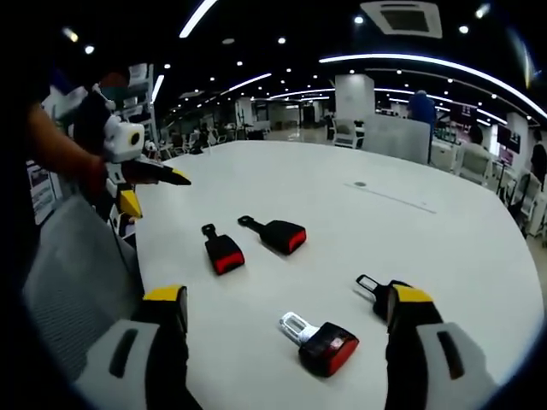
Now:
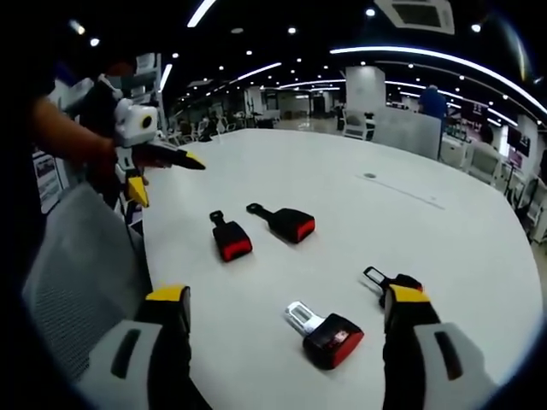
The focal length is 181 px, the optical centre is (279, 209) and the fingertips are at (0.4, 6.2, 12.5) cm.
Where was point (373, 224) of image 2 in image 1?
[364, 232]
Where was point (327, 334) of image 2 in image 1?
[322, 342]
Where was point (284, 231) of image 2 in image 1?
[275, 242]
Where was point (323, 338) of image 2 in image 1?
[318, 347]
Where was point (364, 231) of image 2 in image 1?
[355, 239]
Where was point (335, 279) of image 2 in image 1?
[328, 288]
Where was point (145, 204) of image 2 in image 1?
[139, 215]
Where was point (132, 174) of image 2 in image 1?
[124, 188]
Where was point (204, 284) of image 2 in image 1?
[198, 296]
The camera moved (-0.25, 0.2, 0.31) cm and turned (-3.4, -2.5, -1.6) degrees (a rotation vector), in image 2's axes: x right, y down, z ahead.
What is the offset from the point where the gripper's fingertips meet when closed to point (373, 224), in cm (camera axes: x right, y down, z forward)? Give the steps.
Same point in image 1: (364, 232)
Lens distortion: small
Without the rotation = (364, 232) rotated by (3.4, 2.5, 1.6) degrees = (373, 224)
Disparity in x = 373 - 373 = 0 px, too small to triangulate
Estimated depth ≈ 31.1 cm
Right of the camera ≈ 18.1 cm
Down from the camera ≈ 2.8 cm
From the fingertips = (right, down, depth) - fingertips = (18.1, 2.8, 31.1) - (0.4, 6.2, 12.5) = (17.7, -3.4, 18.6) cm
Would the fingertips close on that exact spot? no
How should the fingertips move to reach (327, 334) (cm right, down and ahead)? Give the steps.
Same point in image 1: (322, 342)
Lens distortion: too large to triangulate
Estimated depth ≈ 13.7 cm
Right of the camera ≈ 4.6 cm
Down from the camera ≈ 11.9 cm
From the fingertips = (right, down, depth) - fingertips = (4.6, 11.9, 13.7) - (0.4, 6.2, 12.5) = (4.2, 5.7, 1.2) cm
Would the fingertips close on that exact spot? no
